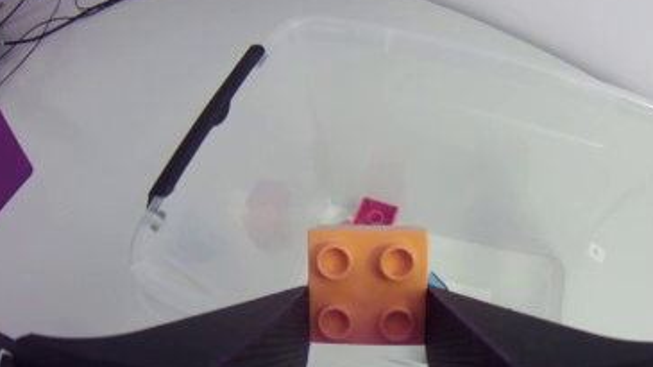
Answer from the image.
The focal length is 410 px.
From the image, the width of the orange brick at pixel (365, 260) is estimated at 3.0 centimeters.
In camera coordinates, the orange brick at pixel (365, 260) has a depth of 10.3 centimeters.
